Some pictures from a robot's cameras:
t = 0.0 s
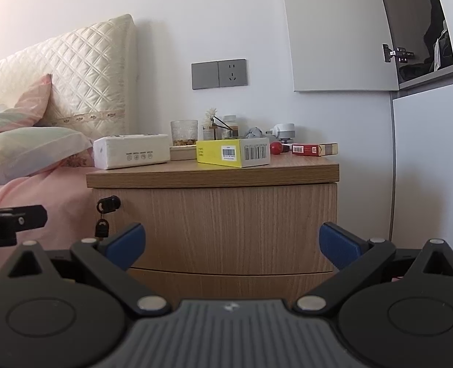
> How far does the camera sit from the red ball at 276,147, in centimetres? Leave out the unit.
59.3
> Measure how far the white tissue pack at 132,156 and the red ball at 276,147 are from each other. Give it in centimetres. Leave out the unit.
30.7
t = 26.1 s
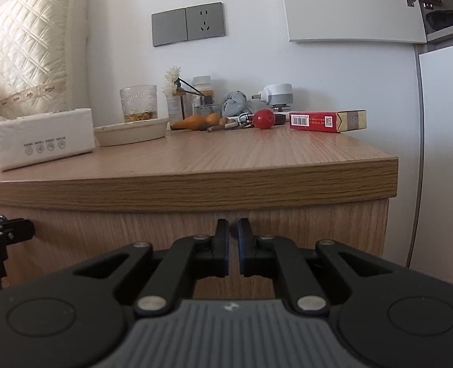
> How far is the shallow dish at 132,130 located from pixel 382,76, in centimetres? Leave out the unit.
54.4
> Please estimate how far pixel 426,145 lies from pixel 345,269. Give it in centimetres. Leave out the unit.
64.9
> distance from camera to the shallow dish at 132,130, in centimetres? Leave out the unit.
37.0
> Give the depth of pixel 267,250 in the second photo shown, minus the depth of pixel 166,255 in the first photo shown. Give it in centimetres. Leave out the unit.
-32.7
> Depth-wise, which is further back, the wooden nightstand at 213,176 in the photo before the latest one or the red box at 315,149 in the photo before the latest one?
red box
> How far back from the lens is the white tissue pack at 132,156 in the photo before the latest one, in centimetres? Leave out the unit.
47.9
